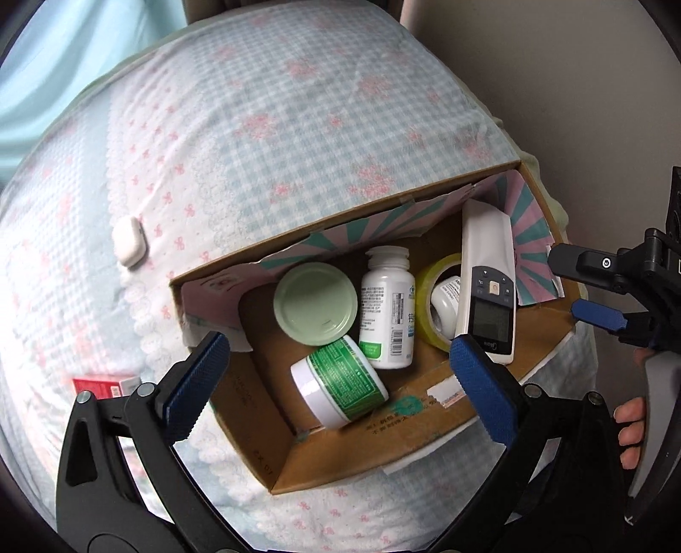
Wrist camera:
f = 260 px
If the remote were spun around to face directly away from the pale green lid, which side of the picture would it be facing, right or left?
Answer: right
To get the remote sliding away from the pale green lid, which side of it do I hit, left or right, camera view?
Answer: left
